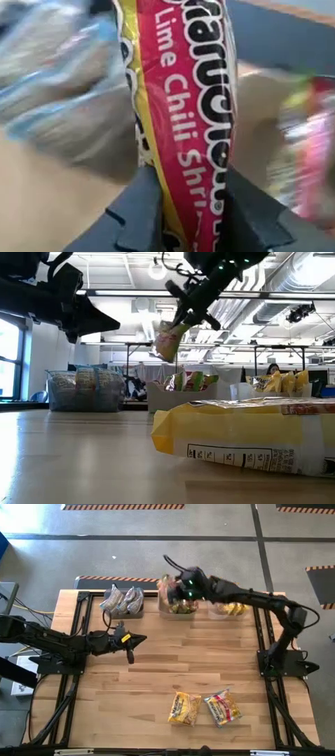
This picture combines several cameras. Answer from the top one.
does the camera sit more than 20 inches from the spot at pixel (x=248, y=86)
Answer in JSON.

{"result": false}

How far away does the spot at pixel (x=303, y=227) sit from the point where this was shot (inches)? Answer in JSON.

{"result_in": 2.7}

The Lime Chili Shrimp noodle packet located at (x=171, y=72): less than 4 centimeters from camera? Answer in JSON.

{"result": false}

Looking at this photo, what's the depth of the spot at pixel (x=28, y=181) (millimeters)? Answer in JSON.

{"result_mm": 419}

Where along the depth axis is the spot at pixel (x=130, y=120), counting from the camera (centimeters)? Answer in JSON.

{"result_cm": 32.5}

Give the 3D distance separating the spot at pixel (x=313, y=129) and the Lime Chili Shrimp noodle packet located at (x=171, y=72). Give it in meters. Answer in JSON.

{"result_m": 0.161}

